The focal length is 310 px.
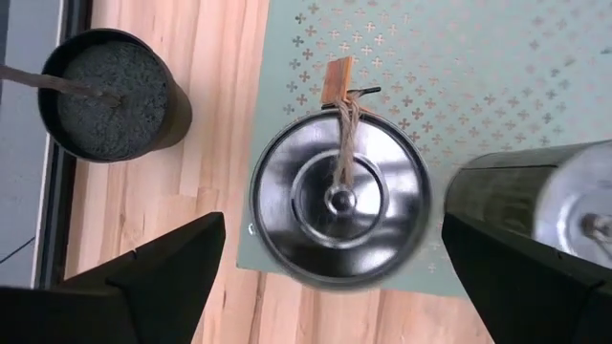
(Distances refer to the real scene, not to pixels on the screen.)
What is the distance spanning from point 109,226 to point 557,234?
0.424m

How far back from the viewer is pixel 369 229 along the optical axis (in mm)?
127

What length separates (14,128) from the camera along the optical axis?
551 mm

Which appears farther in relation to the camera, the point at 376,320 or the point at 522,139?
the point at 376,320

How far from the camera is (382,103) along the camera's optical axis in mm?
214

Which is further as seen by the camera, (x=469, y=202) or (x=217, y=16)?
(x=217, y=16)

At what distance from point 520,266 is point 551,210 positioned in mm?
80

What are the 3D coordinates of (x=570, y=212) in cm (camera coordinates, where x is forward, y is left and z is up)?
(13.0, -11.2, -1.6)

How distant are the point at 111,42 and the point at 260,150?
19.2 cm

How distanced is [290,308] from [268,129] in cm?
24.7

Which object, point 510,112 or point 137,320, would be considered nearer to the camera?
point 137,320

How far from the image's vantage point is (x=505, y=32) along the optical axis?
213 millimetres

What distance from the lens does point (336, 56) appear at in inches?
8.46

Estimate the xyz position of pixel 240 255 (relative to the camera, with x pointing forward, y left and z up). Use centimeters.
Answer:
(21.7, 4.8, -5.7)

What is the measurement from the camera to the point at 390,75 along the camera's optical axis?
0.215 meters

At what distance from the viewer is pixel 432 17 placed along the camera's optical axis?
0.703 ft

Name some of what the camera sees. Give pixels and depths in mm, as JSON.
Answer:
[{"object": "black plant pot", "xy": [113, 93], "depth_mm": 280}, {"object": "squat silver holder", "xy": [338, 197], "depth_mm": 127}]

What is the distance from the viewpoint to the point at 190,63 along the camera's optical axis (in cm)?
36.7
